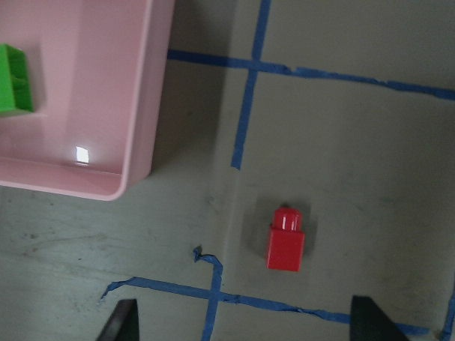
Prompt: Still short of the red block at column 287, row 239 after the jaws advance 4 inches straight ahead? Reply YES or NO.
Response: YES.

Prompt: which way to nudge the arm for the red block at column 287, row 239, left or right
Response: Right.

